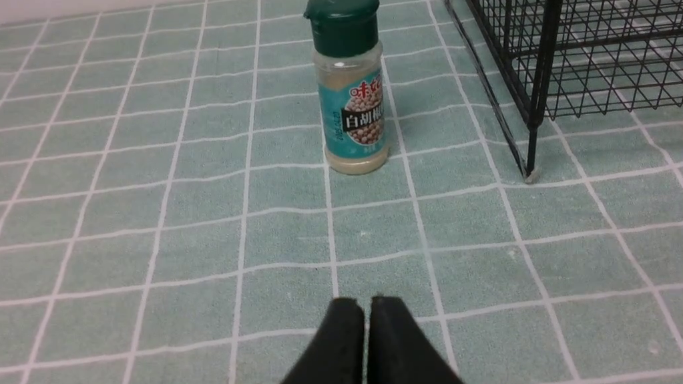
Which is farther from the spot the photo was taken from, the spot at [384, 305] or the spot at [420, 117]? Reply in plain English. -> It would be the spot at [420, 117].
Along the viewing direction, how far away is the spot at [389, 200]? Reply in plain English. -> The camera is 33.3 centimetres from the spot at [389, 200].
please estimate depth for the shaker located at [350, 77]
Reply in plain English. -> It's roughly 31.6 centimetres from the lens.
The spot at [127, 92] vs the spot at [181, 7], which is nearer the lens? Reply in plain English. -> The nearer one is the spot at [127, 92].
What's the depth of the spot at [487, 157] in this frame? Reply in plain English. -> 35.3 centimetres, roughly.
What's the distance from my viewpoint to the spot at [175, 314]? Reply in plain English. -> About 28.8 centimetres.
Based on this photo, what's the distance between the spot at [127, 92] and the shaker located at [350, 77]? Reply in plain English. -> Roughly 20.4 centimetres in a straight line.
